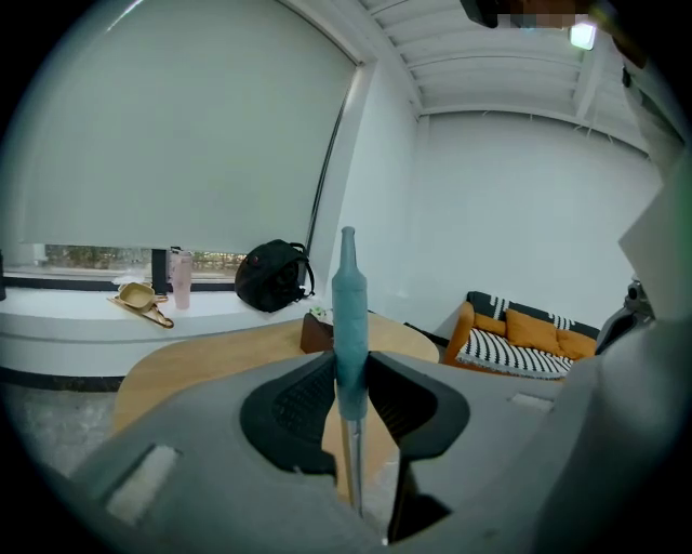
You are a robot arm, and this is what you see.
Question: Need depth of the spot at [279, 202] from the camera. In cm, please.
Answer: roughly 92.8 cm

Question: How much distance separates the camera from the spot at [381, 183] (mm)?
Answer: roughly 1244 mm

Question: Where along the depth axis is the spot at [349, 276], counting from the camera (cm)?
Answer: roughly 9.3 cm

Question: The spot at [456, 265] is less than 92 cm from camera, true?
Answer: no

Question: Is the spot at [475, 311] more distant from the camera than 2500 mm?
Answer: no

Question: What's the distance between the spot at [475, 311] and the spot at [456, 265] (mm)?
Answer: roughly 473 mm

